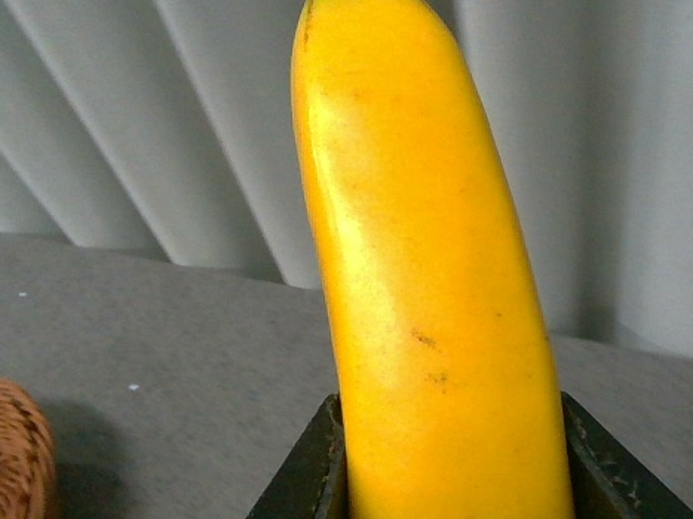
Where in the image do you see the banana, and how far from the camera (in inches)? 420,329, 3.0 inches
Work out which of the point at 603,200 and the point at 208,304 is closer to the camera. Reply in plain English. For the point at 603,200 versus the point at 208,304, closer to the camera is the point at 603,200.
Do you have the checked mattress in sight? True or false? false
